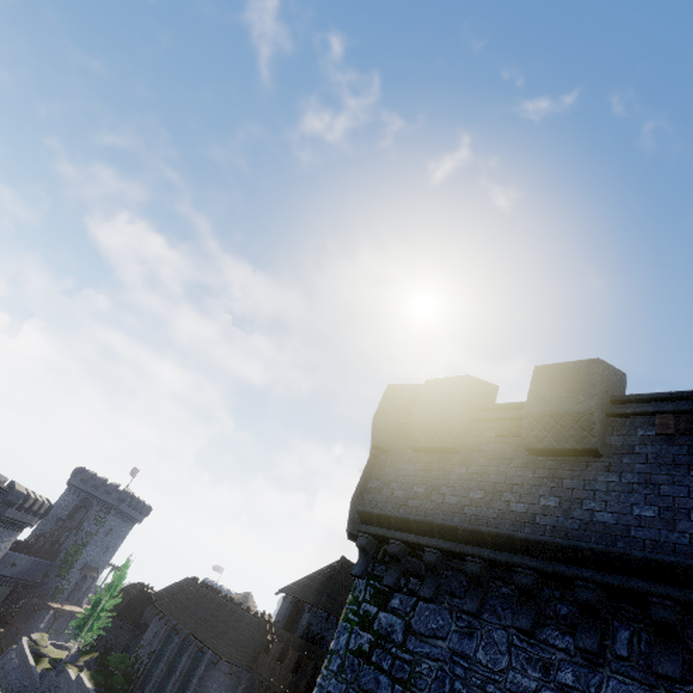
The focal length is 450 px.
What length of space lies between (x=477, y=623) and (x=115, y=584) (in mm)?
53570

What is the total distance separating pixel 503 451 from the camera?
918 centimetres

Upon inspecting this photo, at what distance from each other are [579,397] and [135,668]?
51.7 meters

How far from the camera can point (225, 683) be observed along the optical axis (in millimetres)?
36606

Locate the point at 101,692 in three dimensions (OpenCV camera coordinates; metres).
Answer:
(-20.45, 29.14, 41.74)

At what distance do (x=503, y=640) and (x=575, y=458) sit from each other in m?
3.17

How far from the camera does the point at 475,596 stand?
818cm

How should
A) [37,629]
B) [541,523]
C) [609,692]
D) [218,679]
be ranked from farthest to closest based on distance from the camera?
[37,629]
[218,679]
[541,523]
[609,692]

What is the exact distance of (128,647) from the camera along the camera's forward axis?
53197mm

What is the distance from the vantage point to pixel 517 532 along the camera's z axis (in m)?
7.91

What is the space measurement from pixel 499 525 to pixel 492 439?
1.84 m

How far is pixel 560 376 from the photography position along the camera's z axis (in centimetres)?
870

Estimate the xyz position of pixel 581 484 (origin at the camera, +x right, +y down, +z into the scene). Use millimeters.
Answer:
(4035, 2342, 7668)

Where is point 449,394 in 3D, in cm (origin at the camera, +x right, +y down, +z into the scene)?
(247, 112, 1062)

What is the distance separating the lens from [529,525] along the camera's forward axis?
25.9ft

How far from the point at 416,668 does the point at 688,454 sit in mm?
5815

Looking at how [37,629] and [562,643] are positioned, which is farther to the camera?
[37,629]

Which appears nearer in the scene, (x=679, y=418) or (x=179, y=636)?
(x=679, y=418)

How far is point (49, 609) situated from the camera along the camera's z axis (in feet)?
228

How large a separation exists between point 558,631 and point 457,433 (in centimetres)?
387

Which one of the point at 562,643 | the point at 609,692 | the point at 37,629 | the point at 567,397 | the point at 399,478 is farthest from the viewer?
the point at 37,629

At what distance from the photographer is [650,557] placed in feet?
20.7

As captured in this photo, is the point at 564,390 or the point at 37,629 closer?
the point at 564,390
